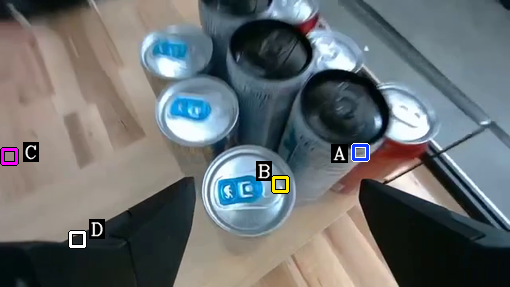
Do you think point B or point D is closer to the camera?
Point D.

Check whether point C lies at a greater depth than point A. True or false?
True.

